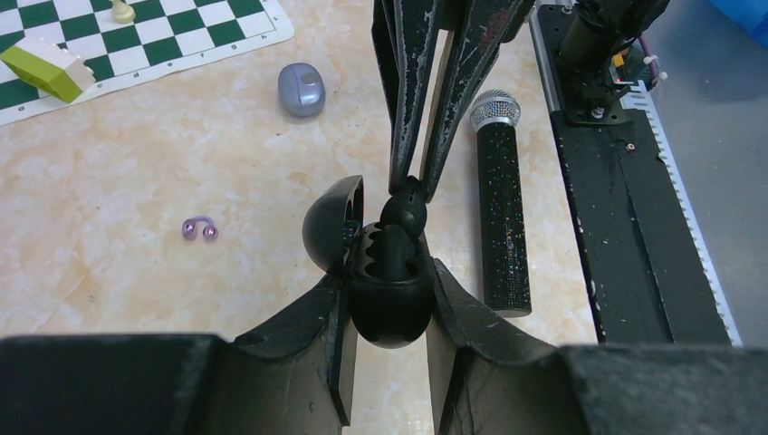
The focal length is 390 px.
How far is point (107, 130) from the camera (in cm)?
39.7
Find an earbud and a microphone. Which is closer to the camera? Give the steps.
Earbud: pixel (190, 224), depth ~ 34.7 cm
Microphone: pixel (494, 117), depth ~ 38.9 cm
Compare the depths: 34.7 < 38.9
Closer: earbud
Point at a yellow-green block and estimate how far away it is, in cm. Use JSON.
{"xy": [38, 72], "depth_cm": 38.2}
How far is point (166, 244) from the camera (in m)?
0.35
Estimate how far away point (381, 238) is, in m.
0.12
